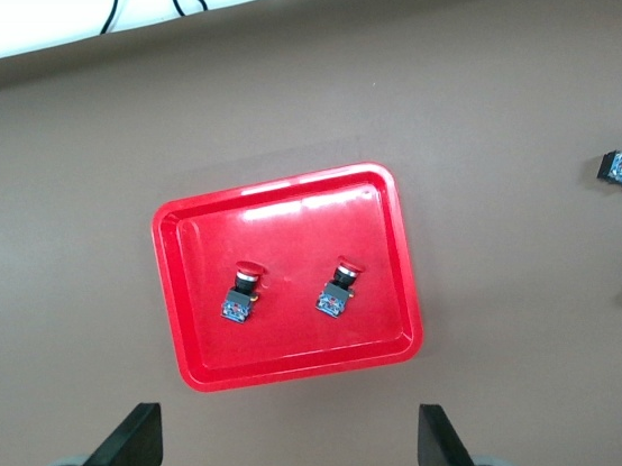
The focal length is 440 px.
what's the real distance the red tray at pixel <293, 218> to pixel <134, 246>
(in centimeters) Number only.
=> 23.2
is pixel <476, 365> closer than 80cm to the camera
Yes or no?
=> yes
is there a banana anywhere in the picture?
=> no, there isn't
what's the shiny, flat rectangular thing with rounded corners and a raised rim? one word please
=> tray
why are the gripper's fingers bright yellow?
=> they aren't yellow, the gripper's fingers are dark, close to black.
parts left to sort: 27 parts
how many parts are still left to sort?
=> 27 parts
